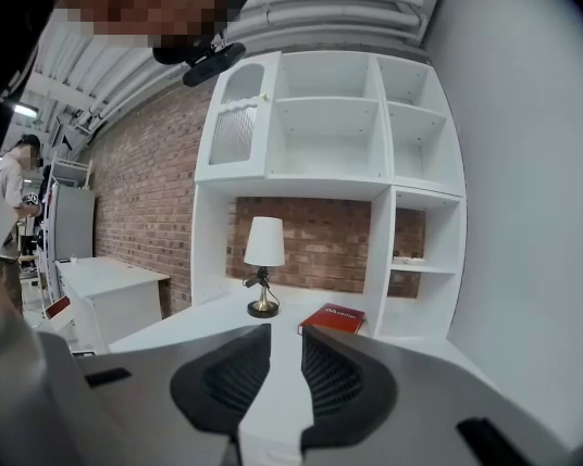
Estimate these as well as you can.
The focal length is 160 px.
Question: Is the surface at (350, 216) further back in the scene than the lamp near (262, 259)? (yes/no)
Answer: yes

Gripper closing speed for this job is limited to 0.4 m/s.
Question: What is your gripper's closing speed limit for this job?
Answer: My gripper's closing speed is limited to 0.4 m/s.

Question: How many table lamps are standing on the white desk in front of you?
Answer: Just one.

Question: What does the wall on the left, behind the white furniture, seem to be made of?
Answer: Reddish-brown brick.

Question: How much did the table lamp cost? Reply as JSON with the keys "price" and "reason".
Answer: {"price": null, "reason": "I can't tell the price from the photo."}

